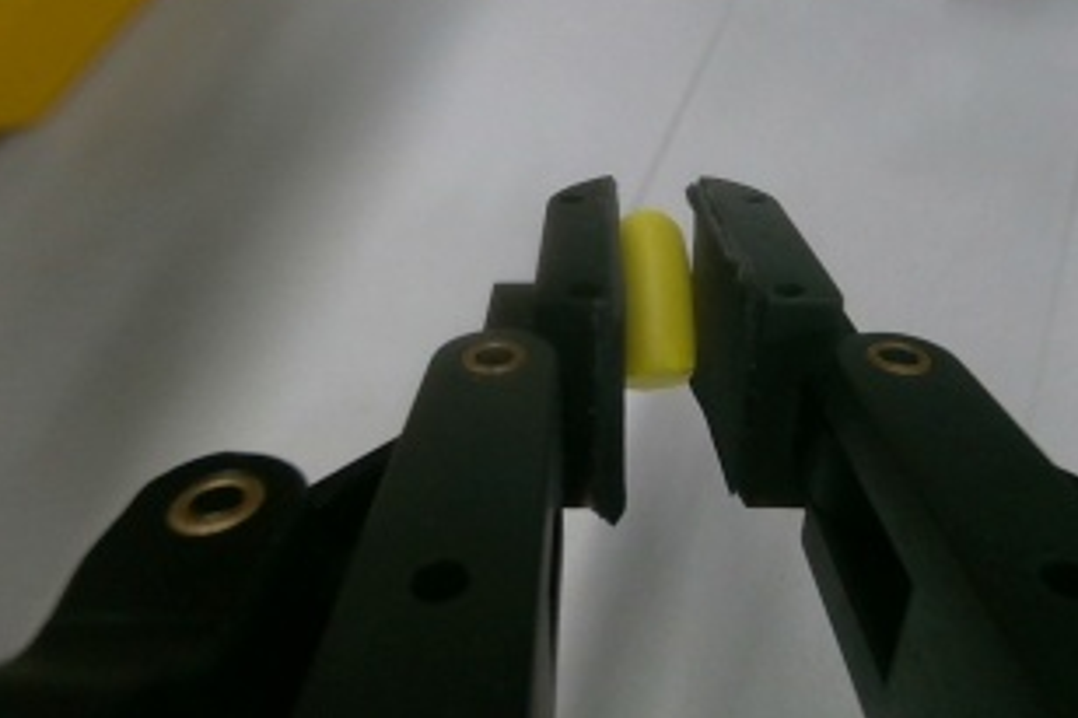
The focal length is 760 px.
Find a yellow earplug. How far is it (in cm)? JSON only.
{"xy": [656, 264], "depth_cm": 10.2}
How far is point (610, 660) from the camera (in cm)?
13.3
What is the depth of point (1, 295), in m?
0.151
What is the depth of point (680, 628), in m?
0.136
